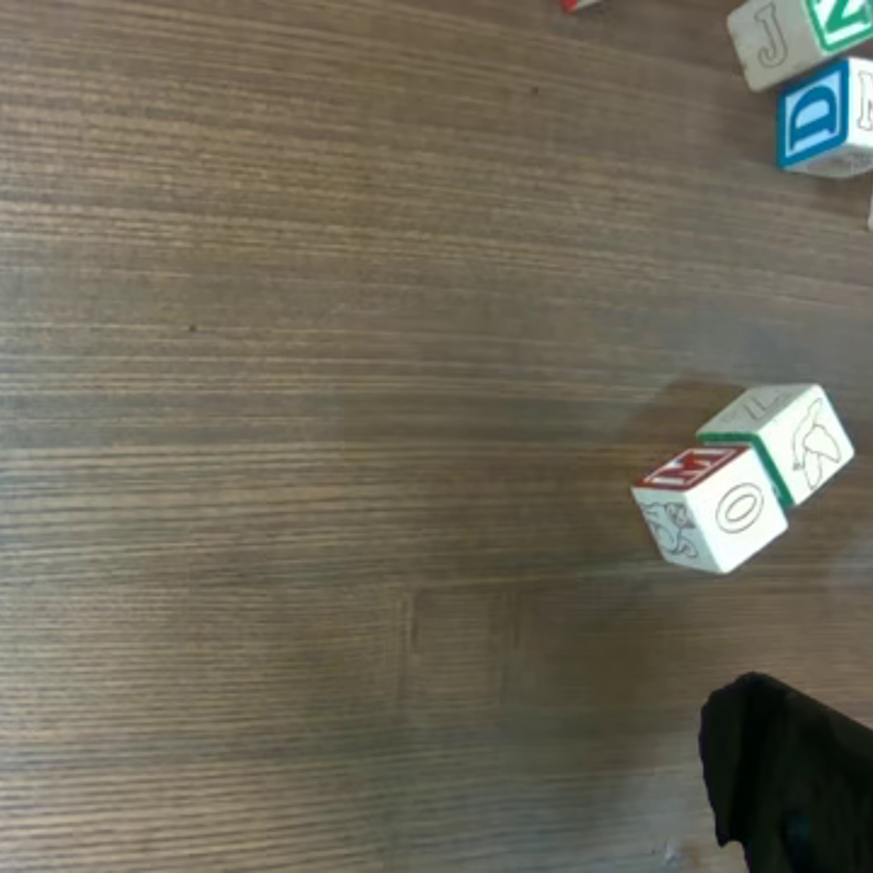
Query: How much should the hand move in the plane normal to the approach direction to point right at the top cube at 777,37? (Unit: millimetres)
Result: Right 149 millimetres and up 78 millimetres.
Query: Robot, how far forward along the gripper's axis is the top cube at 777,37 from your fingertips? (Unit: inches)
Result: 9.1 inches.
